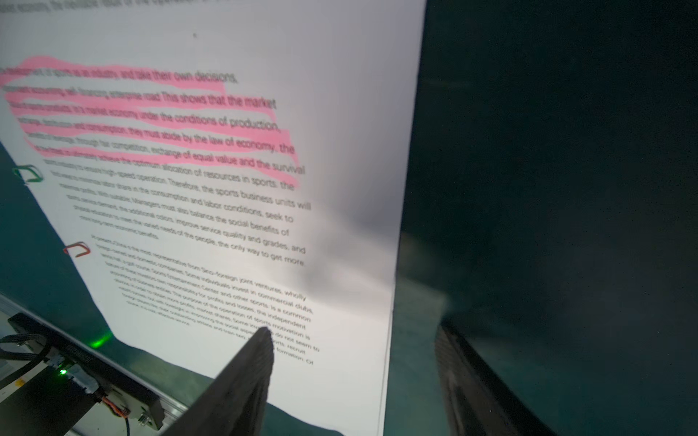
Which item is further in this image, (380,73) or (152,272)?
(152,272)

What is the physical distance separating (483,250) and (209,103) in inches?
3.90

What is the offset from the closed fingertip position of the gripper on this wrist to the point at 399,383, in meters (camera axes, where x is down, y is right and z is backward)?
(0.030, 0.023, -0.022)

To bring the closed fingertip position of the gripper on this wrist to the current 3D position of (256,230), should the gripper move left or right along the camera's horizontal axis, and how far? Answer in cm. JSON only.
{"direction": "left", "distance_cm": 3.9}

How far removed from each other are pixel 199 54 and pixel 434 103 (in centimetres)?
7.2

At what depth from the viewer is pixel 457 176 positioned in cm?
6.8

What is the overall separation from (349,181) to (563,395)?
0.351 ft

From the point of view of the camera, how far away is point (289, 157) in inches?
3.22

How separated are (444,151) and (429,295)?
50 mm

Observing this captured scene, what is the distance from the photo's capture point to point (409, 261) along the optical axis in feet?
0.280

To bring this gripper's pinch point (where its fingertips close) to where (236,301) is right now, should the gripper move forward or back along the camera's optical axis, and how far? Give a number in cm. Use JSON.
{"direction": "forward", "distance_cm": 3.5}

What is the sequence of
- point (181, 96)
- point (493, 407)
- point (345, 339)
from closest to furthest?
point (493, 407), point (181, 96), point (345, 339)

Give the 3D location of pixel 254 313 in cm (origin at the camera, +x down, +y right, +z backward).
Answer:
(5.4, -5.0, -12.9)

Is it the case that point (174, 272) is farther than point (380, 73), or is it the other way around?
point (174, 272)

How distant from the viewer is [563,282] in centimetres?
7.2

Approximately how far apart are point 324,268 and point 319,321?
0.032 meters

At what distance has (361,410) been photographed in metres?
0.138

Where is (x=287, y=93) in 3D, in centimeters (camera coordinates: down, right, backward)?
(-3.0, -1.8, -7.2)

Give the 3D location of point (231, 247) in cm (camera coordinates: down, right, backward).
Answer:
(1.9, -5.4, -11.2)

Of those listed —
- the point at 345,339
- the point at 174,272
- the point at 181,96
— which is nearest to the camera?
the point at 181,96

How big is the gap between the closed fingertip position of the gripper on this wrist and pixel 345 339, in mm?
21

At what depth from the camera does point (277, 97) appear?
0.074 m

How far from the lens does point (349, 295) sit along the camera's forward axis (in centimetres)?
10.1

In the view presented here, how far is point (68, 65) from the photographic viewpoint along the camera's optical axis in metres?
0.094

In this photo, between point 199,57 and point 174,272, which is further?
point 174,272

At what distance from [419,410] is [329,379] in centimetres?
4.7

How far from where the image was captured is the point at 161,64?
81 mm
